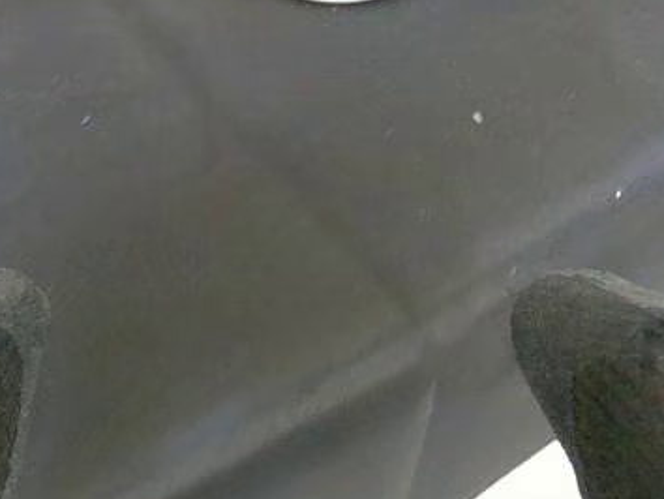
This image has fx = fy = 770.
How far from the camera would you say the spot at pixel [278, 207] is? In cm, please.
Approximately 17.7 centimeters.
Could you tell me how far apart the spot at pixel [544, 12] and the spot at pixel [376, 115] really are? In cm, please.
I'd say 6.4 centimeters.
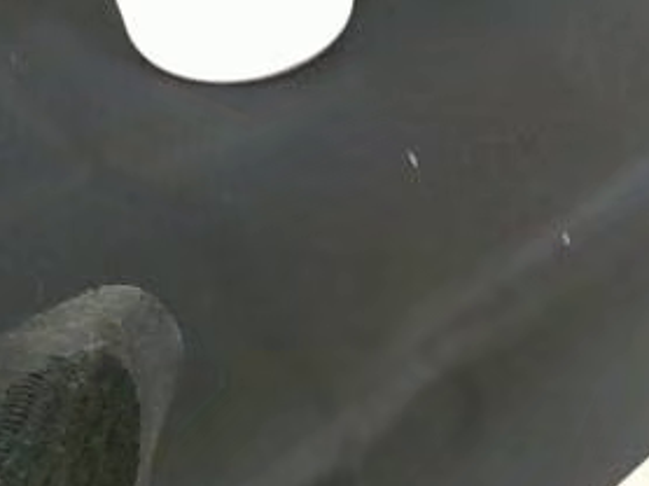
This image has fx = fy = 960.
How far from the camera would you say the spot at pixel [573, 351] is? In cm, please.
Approximately 20.0 centimeters.
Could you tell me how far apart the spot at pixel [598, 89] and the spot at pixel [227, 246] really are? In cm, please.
I'd say 9.3 centimeters.
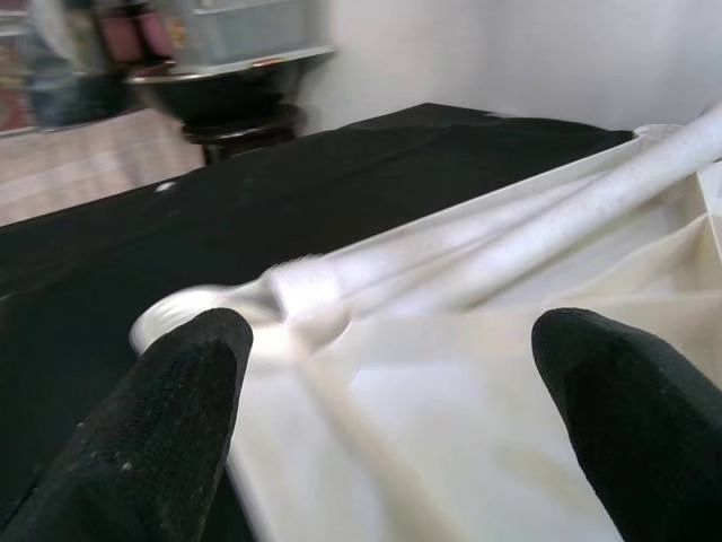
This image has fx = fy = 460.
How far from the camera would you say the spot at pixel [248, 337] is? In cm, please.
Approximately 10.0 centimeters.
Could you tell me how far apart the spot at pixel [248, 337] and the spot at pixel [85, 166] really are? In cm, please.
I'd say 108.3 centimeters.
